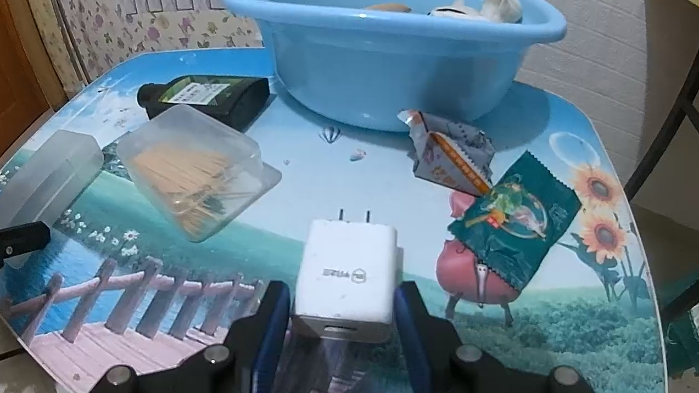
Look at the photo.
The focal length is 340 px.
Suppose someone exchanges the positions of the green snack packet at (509, 226) and the white charger; where would the white charger sit relative to the green snack packet at (509, 226) in the photo, right or left?
right
Which side of centre, left or right, is the only one the green snack packet at (509, 226) is present in?
right
